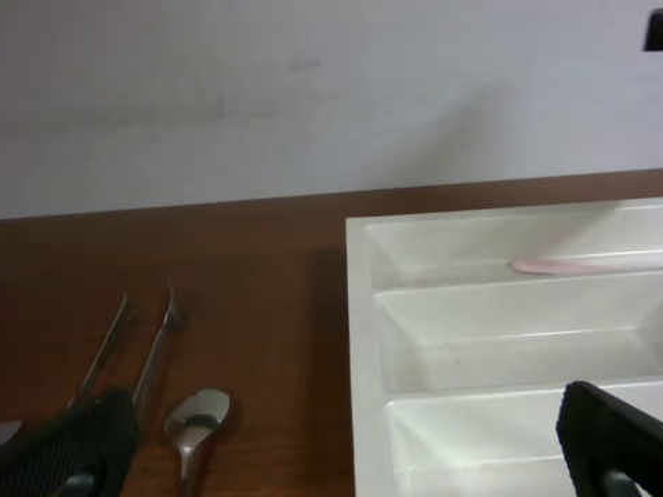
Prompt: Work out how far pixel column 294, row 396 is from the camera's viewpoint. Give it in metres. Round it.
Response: around 0.32 m

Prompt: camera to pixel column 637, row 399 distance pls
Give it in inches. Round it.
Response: around 9 in

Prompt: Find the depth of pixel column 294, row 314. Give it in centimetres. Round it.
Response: around 40 cm

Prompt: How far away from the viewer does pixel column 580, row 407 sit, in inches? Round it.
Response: around 3 in

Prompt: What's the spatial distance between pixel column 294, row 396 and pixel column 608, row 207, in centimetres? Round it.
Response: around 33 cm

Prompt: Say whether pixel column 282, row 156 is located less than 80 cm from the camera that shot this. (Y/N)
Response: Y

